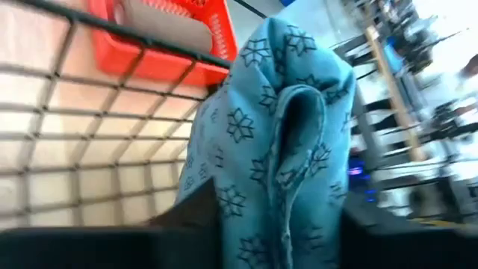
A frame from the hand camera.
Query: vertical offset of the brown bandage roll near column 173, row 28 from the tool axis in the gripper frame?
Result: Up 7.2 cm.
Query: State the distance between the gripper fingertips and the blue patterned cloth near column 269, row 145.
Result: 4.0 cm.
Query: how far is the brown bandage roll near column 173, row 28 off the gripper centerline, left or right?
Result: Left 8.0 cm.
Query: How much further along its pointing direction must the tool tip go to reach the level of the brown bandage roll near column 173, row 28?
Result: 17.7 cm.
